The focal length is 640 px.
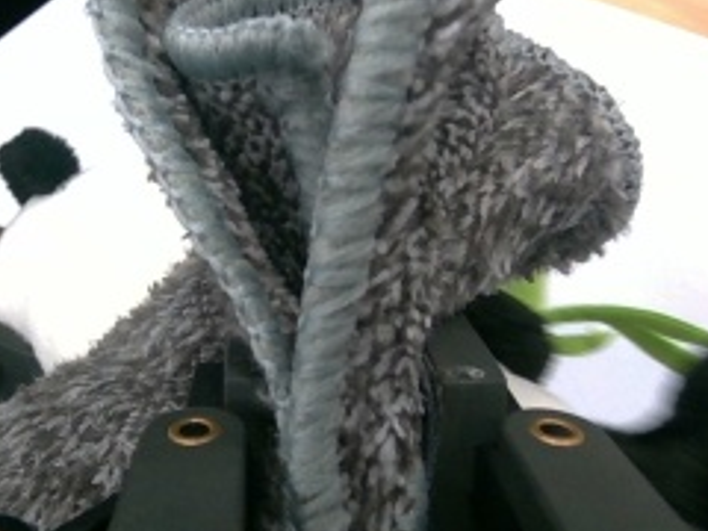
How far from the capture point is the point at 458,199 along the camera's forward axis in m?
0.085

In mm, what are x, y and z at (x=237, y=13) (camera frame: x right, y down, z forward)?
(-15, -32, 80)

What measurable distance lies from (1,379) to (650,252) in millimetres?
238

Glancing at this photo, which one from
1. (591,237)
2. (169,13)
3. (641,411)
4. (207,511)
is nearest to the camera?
(207,511)

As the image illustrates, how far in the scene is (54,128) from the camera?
0.371 meters

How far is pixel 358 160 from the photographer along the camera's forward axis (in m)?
0.068

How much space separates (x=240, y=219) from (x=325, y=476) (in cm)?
3.2

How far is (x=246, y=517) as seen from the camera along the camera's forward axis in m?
0.060

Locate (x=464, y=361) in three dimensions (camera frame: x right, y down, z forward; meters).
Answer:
(0.013, 0.012, 0.079)

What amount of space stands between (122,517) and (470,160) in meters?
0.060

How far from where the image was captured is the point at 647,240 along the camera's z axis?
0.877 ft

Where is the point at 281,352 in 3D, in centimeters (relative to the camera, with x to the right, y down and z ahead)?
(-0.9, 1.0, 7.6)

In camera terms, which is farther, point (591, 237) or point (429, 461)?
point (591, 237)

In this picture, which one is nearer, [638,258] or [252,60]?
[252,60]

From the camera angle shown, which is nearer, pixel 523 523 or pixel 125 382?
pixel 523 523

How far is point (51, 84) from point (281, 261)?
0.379 meters

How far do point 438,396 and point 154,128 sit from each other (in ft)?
0.152

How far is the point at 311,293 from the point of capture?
0.070 meters

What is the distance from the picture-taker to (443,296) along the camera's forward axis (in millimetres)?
87

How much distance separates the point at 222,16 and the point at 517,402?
61mm

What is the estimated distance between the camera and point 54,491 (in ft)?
0.281

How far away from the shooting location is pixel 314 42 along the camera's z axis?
0.072 meters

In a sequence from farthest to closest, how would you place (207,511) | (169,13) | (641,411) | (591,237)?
(641,411)
(591,237)
(169,13)
(207,511)
